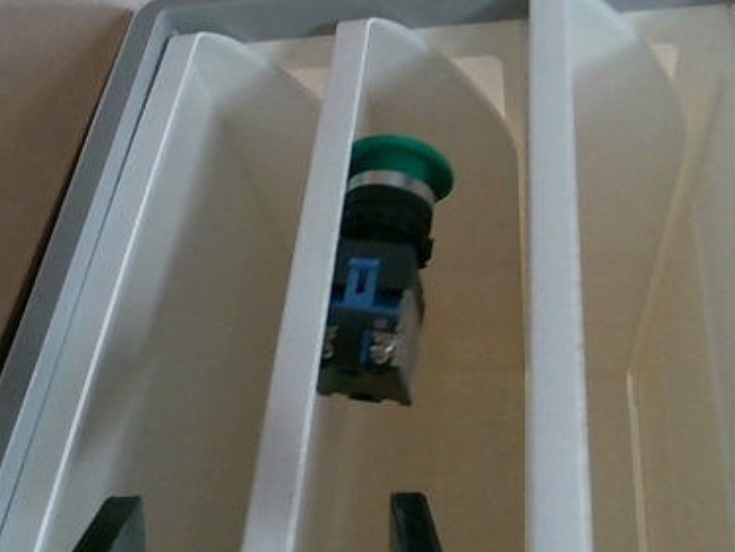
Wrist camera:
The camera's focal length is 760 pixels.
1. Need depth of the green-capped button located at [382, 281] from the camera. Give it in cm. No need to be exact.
approximately 21 centimeters
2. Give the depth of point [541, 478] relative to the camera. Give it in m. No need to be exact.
approximately 0.18 meters
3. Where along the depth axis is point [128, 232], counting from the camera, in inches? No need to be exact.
approximately 10 inches
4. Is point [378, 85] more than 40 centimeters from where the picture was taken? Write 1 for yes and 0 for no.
0
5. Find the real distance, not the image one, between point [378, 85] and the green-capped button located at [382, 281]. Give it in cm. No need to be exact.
approximately 10 centimeters
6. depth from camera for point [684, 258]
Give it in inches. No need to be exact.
approximately 13 inches
